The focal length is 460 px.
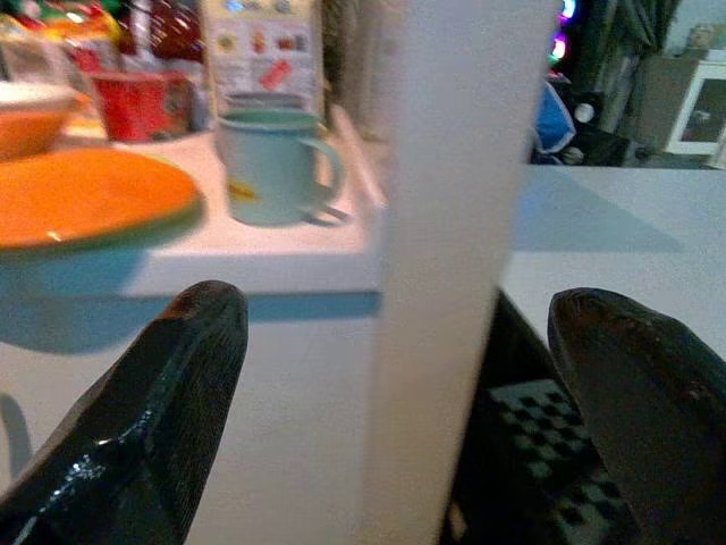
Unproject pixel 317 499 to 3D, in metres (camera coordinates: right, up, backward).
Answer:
(-0.046, -0.245, -0.480)

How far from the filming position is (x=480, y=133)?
304 mm

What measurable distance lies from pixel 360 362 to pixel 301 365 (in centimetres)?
5.1

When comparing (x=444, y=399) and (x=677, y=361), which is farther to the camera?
(x=444, y=399)

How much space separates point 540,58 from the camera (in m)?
0.286

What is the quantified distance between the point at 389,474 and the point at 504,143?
0.343m

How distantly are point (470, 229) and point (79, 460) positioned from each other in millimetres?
310

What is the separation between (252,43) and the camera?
0.560 metres

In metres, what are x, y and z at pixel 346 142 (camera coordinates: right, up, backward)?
(-0.016, 0.133, -0.488)

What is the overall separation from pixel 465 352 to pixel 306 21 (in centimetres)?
43.8

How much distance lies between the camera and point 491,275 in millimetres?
359

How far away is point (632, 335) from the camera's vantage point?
0.244 ft

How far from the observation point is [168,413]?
0.203 ft

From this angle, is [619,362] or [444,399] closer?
[619,362]

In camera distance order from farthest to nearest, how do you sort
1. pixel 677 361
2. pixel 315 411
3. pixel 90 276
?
1. pixel 315 411
2. pixel 90 276
3. pixel 677 361

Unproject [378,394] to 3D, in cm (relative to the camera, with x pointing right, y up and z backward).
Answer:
(1.6, -11.5, -41.3)

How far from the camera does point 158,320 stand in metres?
0.077

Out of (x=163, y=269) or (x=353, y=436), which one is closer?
(x=163, y=269)

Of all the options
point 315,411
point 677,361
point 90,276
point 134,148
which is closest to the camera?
point 677,361

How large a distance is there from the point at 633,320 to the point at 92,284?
344mm

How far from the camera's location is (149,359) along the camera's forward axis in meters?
0.067

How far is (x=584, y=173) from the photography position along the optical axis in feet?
2.914

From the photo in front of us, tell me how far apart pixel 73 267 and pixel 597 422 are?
1.103 feet
